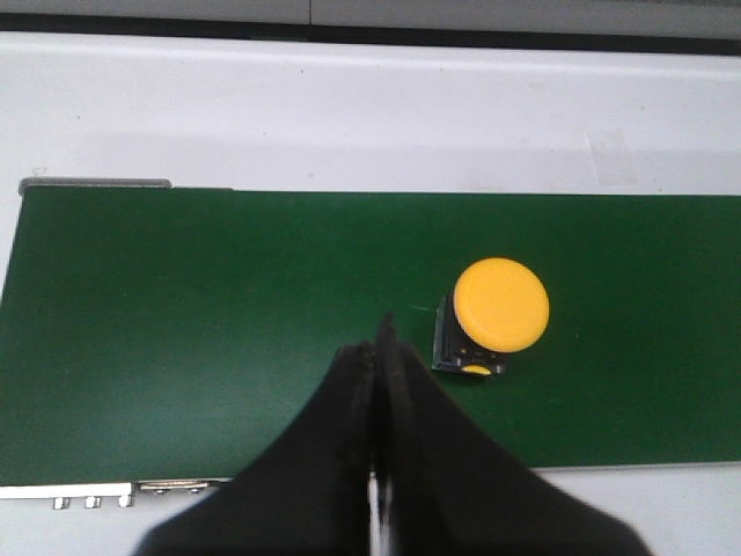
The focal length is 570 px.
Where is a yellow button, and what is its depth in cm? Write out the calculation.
Position in the image: (500, 300)
Opposite edges: (454, 304), (548, 304)
Span in pixels = 548 - 454 = 94 px
True span ≈ 4.0 cm
Depth = focal length · true span / span in pixels = 570 · 4.0 / 94 = 24.3 cm
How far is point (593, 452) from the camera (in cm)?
27.9
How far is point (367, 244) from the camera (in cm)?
31.1
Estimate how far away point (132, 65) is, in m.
0.423
